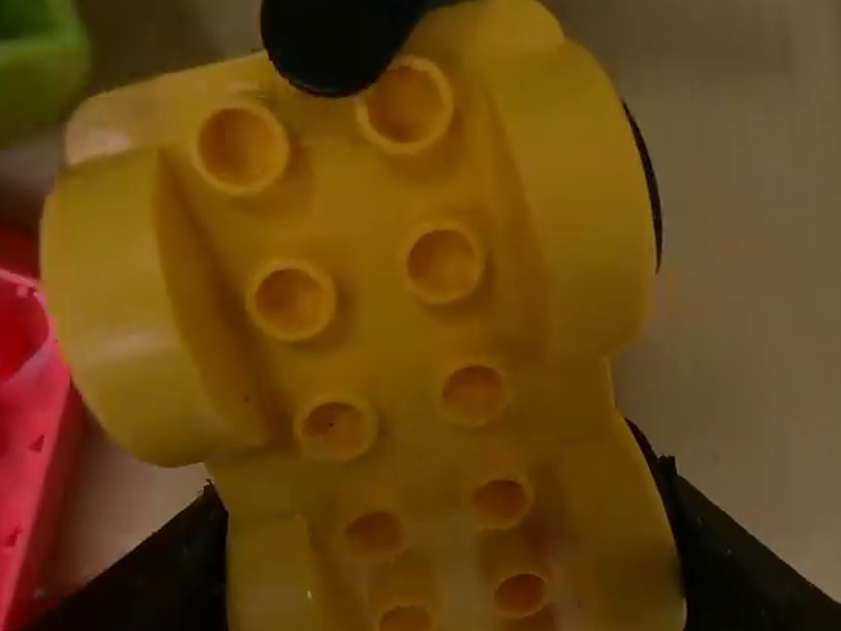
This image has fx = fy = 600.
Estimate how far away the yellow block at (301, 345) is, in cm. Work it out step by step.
Physical size ≈ 5.7 cm
Edges: (68, 363), (644, 319)
Apparent size = √((644 − 68)² + (363 − 319)²) = 578 px
Depth = focal length × physical size ÷ apparent size = 600 × 5.7 ÷ 578 = 5.9 cm
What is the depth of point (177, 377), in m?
0.05
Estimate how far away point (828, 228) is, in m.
0.10
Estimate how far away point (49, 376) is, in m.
0.08
